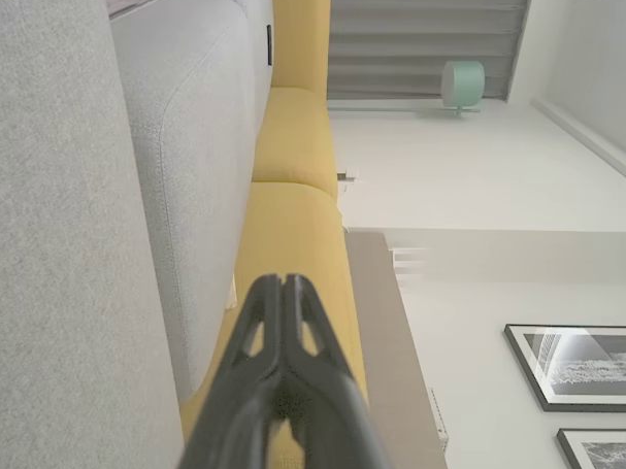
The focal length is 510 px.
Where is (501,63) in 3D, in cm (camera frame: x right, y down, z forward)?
(139.4, -127.3, 385.4)

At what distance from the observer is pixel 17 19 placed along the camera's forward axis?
0.22 m

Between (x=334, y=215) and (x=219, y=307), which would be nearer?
(x=219, y=307)

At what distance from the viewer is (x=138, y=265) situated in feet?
1.32

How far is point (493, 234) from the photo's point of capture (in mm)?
2228

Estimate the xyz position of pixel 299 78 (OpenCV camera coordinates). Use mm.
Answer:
(-81, -885, 2885)

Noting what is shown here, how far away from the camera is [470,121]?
138.51 inches

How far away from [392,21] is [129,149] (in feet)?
11.95

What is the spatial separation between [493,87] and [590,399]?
2801 mm

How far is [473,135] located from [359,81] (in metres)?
1.03

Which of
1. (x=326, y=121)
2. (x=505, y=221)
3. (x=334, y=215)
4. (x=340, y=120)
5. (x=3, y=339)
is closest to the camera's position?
(x=3, y=339)

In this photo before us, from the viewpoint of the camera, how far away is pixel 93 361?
0.29 metres

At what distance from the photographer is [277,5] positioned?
8.980 feet

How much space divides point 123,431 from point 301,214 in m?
1.30

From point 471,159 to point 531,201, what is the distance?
1.721 ft

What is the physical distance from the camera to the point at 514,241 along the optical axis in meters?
2.25

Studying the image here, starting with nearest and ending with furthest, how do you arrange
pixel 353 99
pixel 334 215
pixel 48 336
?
pixel 48 336, pixel 334 215, pixel 353 99

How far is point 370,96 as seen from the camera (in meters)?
3.93

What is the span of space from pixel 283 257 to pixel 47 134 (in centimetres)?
116.4

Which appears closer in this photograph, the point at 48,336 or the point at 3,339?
the point at 3,339

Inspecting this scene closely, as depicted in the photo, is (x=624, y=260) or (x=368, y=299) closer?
(x=368, y=299)

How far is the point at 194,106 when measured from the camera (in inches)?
29.73

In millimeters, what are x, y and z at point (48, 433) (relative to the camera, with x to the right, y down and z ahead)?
(-133, 100, 241)
